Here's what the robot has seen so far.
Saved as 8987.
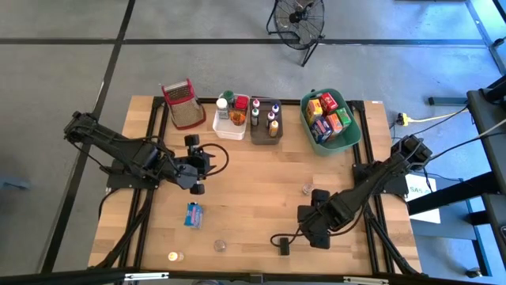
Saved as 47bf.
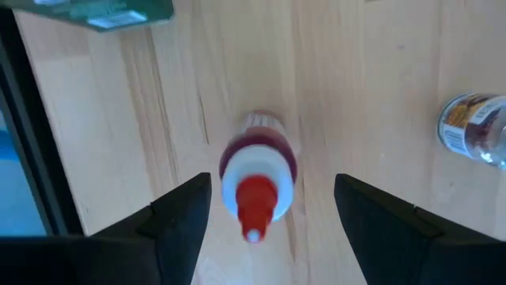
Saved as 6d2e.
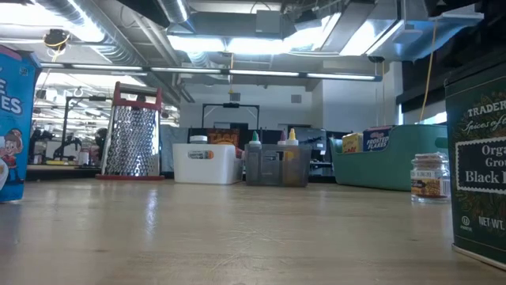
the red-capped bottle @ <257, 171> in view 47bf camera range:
8.8 cm.
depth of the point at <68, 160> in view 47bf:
19.9 cm.
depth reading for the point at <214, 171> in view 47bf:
19.5 cm.
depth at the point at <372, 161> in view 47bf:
18.6 cm.
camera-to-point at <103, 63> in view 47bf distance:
17.9 cm.
